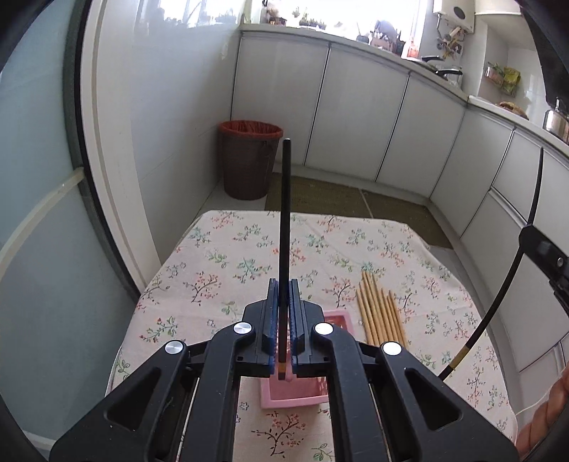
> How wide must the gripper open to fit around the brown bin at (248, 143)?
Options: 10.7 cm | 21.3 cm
21.3 cm
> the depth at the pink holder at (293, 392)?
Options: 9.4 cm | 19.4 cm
19.4 cm
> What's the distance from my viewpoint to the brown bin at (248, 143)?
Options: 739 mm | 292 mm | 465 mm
739 mm
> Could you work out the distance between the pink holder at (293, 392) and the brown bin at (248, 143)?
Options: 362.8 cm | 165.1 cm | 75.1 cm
75.1 cm
